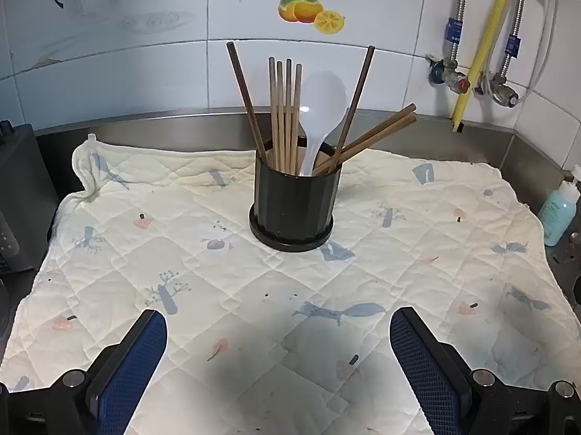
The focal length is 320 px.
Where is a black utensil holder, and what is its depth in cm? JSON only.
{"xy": [291, 212], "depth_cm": 37.1}
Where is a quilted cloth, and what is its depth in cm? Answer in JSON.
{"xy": [280, 419], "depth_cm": 24.7}
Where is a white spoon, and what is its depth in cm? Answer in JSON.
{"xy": [323, 106], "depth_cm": 39.8}
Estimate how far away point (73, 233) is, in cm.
39.5
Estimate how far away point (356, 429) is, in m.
0.24
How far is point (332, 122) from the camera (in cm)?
39.3
